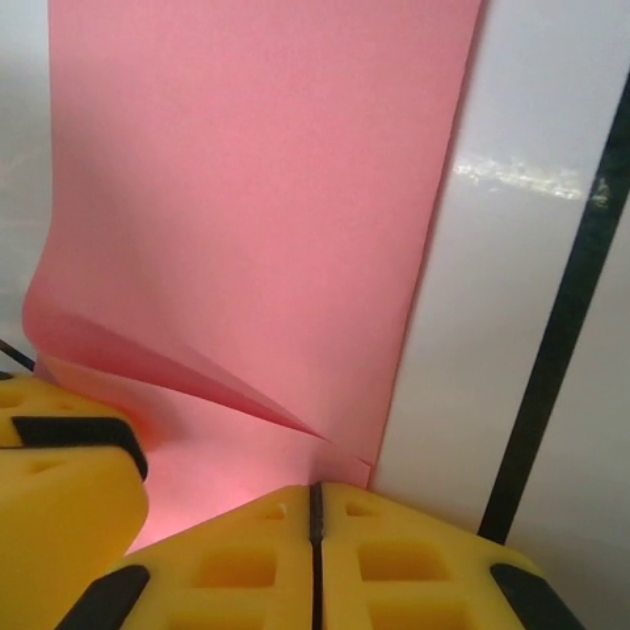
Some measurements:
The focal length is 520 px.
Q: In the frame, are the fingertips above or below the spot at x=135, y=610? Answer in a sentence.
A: In the frame, the fingertips are above the spot at x=135, y=610.
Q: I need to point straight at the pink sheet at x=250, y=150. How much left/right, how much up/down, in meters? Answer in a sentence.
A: That's 0.012 meters left and 0.059 meters up.
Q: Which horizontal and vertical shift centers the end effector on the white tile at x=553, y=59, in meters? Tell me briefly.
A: 0.026 meters right and 0.073 meters up in the gripper frame.
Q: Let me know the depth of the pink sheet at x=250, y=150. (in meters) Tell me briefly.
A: Depth: 0.087 meters.
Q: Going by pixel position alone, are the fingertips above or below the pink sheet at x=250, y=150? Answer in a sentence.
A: In the image, the fingertips are below the pink sheet at x=250, y=150.
